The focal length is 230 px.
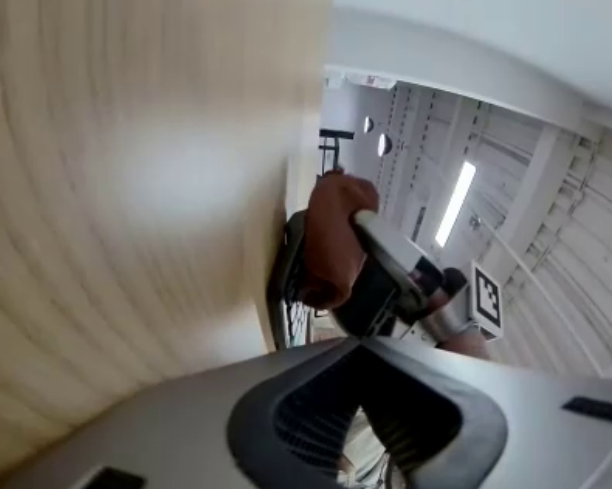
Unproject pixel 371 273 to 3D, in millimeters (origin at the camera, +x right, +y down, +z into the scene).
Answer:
(61, 28, 213)

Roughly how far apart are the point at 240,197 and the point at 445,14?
3.547 ft

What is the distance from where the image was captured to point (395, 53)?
884mm

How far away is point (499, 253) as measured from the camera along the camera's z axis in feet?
6.443

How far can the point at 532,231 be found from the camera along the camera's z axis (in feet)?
5.515

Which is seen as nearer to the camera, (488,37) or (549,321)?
(488,37)

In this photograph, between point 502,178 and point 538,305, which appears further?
point 502,178

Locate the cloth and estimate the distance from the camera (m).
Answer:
(332, 229), 0.199 m

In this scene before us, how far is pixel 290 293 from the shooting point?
186 millimetres

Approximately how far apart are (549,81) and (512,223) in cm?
142.1

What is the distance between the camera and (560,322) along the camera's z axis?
1.362 m

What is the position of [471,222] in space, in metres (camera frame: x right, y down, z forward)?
(1.834, -0.228, 2.178)

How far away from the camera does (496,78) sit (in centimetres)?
83.5

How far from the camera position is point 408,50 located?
33.88 inches

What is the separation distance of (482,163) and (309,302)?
364.0 centimetres

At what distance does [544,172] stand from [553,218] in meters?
0.536

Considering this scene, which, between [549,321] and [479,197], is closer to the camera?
[549,321]

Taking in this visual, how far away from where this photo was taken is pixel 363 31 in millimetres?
838
